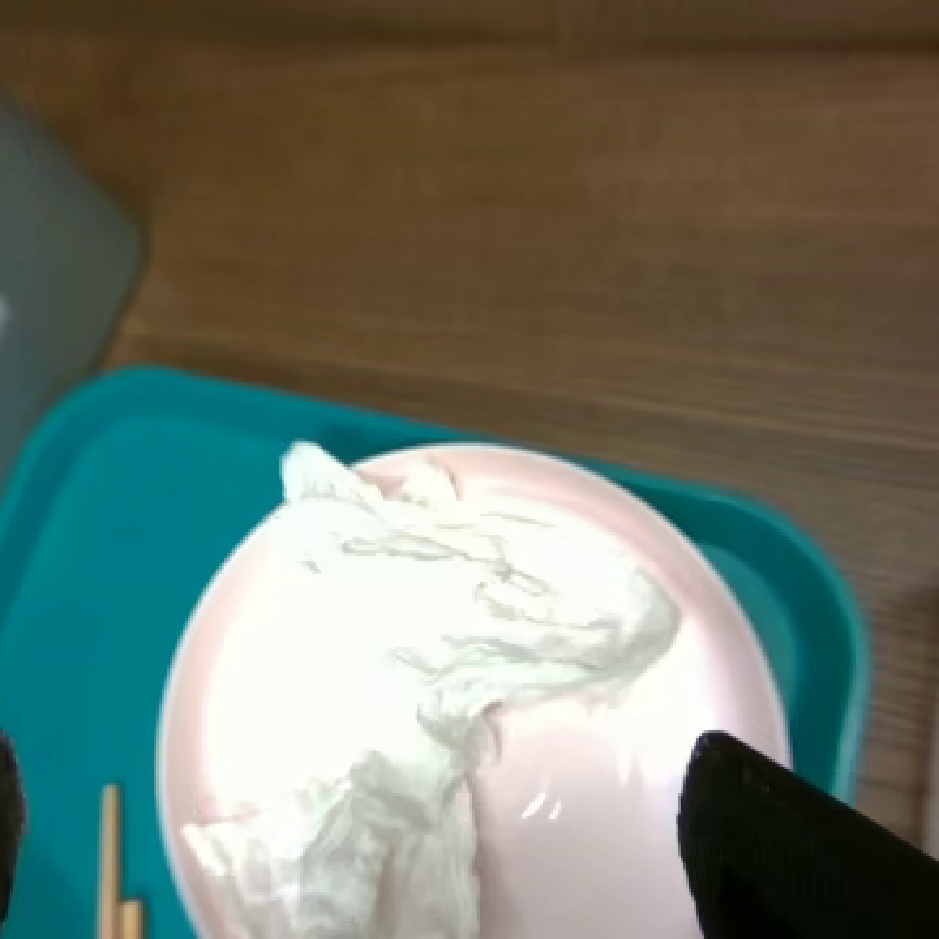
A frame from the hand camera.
Input: Left/right offset of the pink saucer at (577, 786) with respect to the end effector?
1) right 3 inches
2) left 3 inches
Output: 1
Input: From the camera's perspective on the wrist, up or down to point at the pink saucer?
1) up
2) down
Output: 2
Input: How far should I advance the hand so its fingertips are level with the pink saucer?
1) 5 inches
2) 10 inches
Output: 1
